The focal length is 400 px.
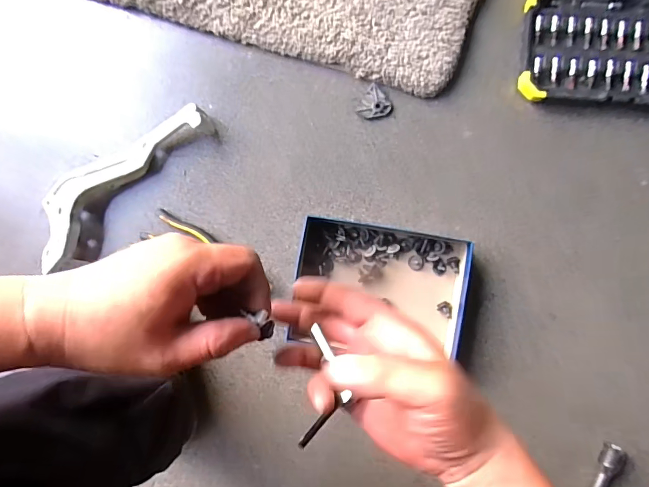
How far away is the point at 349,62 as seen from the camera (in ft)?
1.855

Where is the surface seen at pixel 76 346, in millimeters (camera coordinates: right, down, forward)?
(-132, 55, 211)

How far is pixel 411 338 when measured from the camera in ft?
0.868

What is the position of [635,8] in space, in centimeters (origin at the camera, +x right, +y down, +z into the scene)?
(43.4, -32.8, 55.9)

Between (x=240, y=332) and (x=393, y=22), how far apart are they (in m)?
0.503

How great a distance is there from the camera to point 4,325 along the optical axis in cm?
19.8

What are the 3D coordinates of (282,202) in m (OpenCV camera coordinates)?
(-0.060, -0.059, 0.576)

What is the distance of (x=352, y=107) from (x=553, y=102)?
28.7 centimetres

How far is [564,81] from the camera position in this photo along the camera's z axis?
0.560 metres

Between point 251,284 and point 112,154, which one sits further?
point 112,154

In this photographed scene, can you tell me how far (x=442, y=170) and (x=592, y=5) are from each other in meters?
0.309

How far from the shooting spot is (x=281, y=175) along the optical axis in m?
0.577

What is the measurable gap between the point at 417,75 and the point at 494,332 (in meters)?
0.373

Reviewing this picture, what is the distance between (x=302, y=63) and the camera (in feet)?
1.903

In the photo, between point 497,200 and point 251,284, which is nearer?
point 251,284

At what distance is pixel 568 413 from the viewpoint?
21.40 inches

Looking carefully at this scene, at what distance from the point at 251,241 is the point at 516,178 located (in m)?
0.386

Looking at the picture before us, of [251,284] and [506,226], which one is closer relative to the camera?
[251,284]

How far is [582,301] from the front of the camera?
1.841 ft

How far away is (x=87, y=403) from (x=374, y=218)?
1.312 ft

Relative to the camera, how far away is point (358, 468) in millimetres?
561
